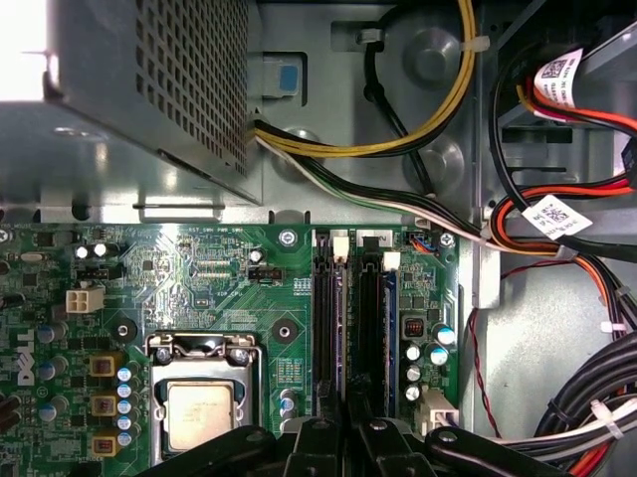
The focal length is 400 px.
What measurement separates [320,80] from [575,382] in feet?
0.539

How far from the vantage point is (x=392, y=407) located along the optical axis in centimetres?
16.6

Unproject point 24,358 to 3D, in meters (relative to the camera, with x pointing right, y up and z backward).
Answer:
(-0.137, -0.054, -0.182)

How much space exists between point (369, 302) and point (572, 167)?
11.8 cm

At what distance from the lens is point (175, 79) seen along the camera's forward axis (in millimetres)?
76

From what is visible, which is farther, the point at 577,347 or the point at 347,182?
the point at 577,347

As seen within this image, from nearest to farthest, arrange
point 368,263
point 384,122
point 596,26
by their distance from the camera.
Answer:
point 596,26, point 368,263, point 384,122

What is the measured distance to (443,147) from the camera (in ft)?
0.619

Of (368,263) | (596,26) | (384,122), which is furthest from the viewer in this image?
(384,122)

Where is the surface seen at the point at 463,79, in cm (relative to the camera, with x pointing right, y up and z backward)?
(5.1, 5.7, -13.6)

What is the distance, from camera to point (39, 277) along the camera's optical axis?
18.2 centimetres

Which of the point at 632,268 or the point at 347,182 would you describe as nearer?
the point at 347,182

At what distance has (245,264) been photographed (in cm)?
18.2

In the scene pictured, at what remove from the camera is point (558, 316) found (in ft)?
0.645

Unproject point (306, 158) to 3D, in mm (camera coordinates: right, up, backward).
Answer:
(-5, 37, -170)

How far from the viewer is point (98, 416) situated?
182 mm

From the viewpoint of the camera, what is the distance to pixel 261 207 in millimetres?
190

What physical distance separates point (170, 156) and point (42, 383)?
0.167m

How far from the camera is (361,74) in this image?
190 mm

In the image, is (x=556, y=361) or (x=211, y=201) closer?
(x=211, y=201)

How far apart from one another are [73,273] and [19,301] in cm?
2.8

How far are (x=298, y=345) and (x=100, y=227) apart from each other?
4.20 inches

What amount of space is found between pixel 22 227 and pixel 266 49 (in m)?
0.143
